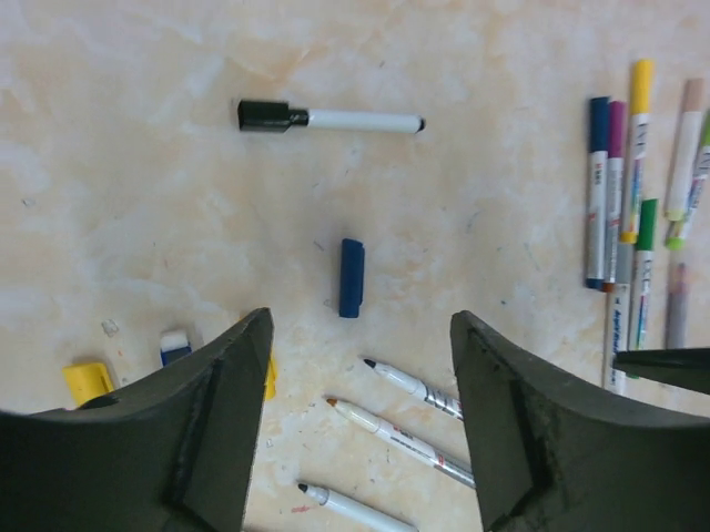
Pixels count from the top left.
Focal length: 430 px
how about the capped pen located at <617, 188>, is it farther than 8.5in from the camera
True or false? True
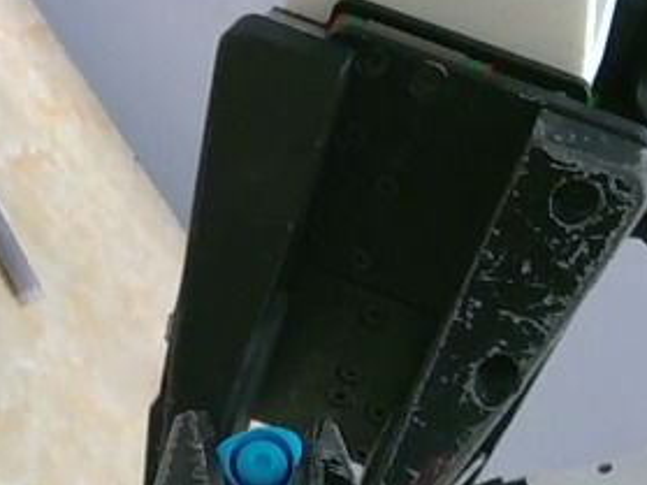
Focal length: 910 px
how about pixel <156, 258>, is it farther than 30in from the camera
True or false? False
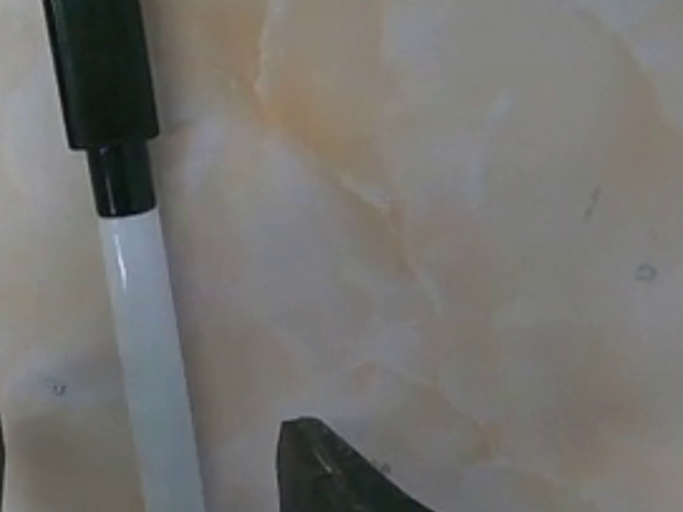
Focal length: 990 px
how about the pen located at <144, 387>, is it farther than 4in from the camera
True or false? True
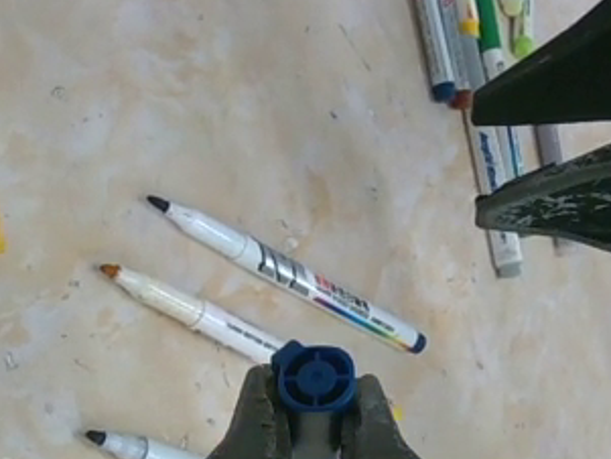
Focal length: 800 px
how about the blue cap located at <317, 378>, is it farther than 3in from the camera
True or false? True
